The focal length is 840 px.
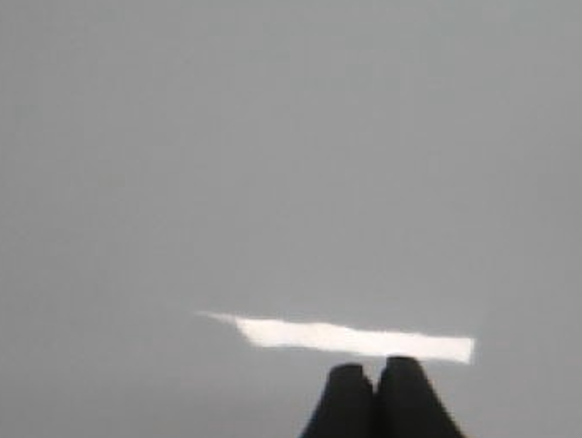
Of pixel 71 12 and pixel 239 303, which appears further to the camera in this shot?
pixel 71 12

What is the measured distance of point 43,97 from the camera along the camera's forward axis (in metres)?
0.323

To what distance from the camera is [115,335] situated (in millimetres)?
304

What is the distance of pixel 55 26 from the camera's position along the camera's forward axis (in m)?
0.328

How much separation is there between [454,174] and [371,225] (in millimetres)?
38

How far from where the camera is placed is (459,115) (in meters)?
0.319

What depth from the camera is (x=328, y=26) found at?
1.071 ft

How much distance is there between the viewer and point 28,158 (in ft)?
1.044

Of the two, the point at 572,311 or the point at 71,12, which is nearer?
the point at 572,311

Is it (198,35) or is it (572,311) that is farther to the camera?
(198,35)

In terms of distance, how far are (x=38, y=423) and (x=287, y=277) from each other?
0.097 meters

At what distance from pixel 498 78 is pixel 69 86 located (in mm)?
163

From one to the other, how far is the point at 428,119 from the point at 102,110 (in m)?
0.122

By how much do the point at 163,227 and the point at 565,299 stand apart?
0.150m

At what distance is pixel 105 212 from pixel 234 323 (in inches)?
2.44

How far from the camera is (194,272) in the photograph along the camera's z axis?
0.308 m

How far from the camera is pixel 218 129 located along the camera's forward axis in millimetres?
320

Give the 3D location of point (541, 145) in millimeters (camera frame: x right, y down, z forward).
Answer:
(97, -28, 316)

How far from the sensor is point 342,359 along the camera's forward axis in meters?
0.301

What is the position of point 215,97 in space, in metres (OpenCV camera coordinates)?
(-0.028, -0.046, 0.322)

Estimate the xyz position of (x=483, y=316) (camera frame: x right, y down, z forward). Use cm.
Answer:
(7.0, 3.6, 30.3)
